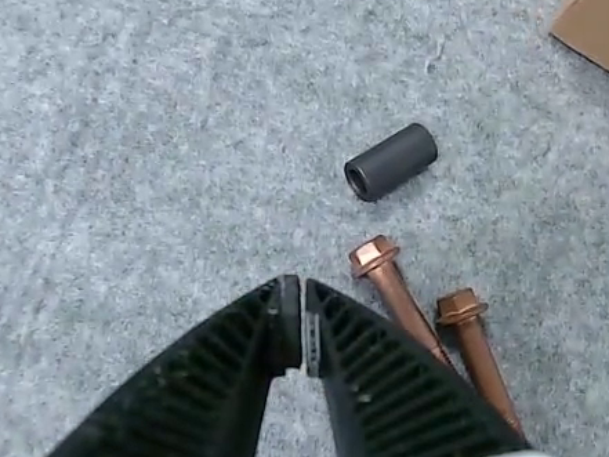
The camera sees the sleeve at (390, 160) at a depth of twenty-three centimetres.
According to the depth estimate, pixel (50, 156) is twenty-three centimetres from the camera.
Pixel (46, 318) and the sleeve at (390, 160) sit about thirteen centimetres from each other.
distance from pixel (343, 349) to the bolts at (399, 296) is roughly eleven centimetres
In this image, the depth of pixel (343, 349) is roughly eleven centimetres.
